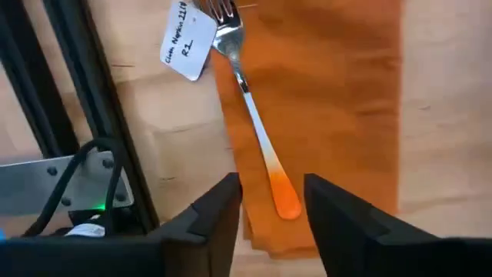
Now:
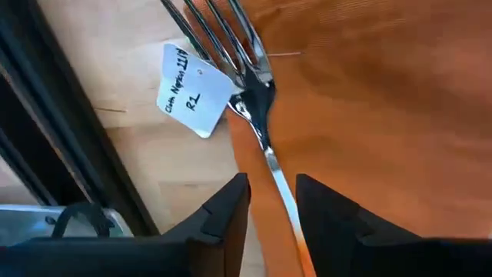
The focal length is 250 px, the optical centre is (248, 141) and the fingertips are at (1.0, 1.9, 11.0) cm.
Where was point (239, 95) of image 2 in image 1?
[220, 36]
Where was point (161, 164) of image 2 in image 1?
[157, 112]
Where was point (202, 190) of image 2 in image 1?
[189, 133]
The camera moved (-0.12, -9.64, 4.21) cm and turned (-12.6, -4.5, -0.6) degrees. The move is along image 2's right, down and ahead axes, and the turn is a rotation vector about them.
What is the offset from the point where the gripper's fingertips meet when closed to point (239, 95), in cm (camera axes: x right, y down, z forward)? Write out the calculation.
Match in image 1: (220, 36)
Lens distortion: small
With the camera's turn undone = (220, 36) rotated by (12.6, 4.5, 0.6) degrees = (239, -36)
Parallax in y = -36 - 95 = -131 px
Pixels from centre = -36 - 141 = -177 px
Depth = (focal length * move down - pixels from centre * move ahead) / parallax = (250 * (-9.64) - (-177) * 4.21) / (-131) = (-2410 - (-745.17)) / (-131) = -1664.83 / (-131) = 12.7 cm
Right of the camera = (x - centre x) * depth / focal length = (239 - 248) * 12.7 / 250 = -0.5 cm
Down from the camera = (y - centre y) * depth / focal length = (95 - 141) * 12.7 / 250 = -2.3 cm
Offset = (right, down, depth) - fingertips = (-0.5, -2.3, 12.7) - (1.0, 1.9, 11.0) = (-1.5, -4.2, 1.7) cm
Would the fingertips close on that exact spot? no
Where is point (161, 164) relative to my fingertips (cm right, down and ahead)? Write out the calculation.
Match in image 1: (157, 112)
Lens distortion: small
With the camera's turn undone = (157, 112) rotated by (12.6, 4.5, 0.6) degrees = (175, 54)
Parallax in y = 54 - 164 = -110 px
Pixels from centre = 54 - 141 = -87 px
Depth = (focal length * move down - pixels from centre * move ahead) / parallax = (250 * (-9.64) - (-87) * 4.21) / (-110) = (-2410 - (-366.27)) / (-110) = -2043.73 / (-110) = 18.6 cm
Right of the camera = (x - centre x) * depth / focal length = (161 - 248) * 18.6 / 250 = -6.5 cm
Down from the camera = (y - centre y) * depth / focal length = (164 - 141) * 18.6 / 250 = 1.7 cm
Offset = (right, down, depth) - fingertips = (-6.5, 1.7, 18.6) - (1.0, 1.9, 11.0) = (-7.5, -0.2, 7.6) cm
Would the fingertips close on that exact spot? no
